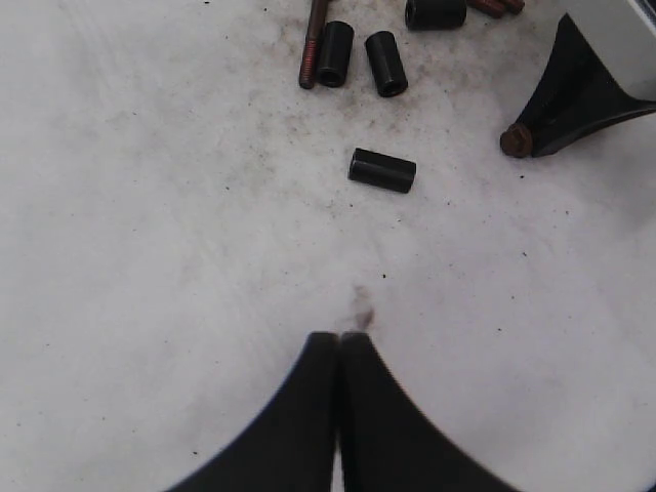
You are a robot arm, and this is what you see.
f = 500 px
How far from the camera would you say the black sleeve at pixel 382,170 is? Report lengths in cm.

26.6 cm

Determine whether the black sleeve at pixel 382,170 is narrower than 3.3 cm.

yes

